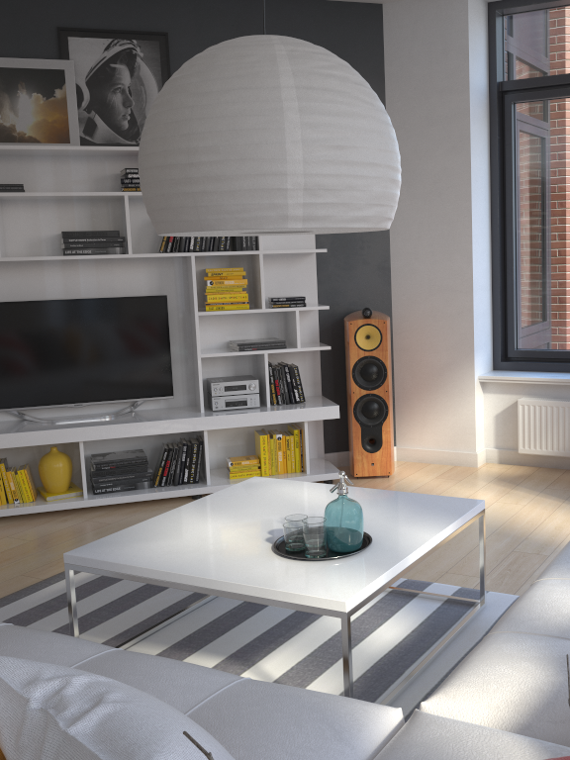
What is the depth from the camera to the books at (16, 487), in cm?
499.2
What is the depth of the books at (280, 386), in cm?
552.0
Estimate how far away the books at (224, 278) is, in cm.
538.1
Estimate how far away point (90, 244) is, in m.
5.037
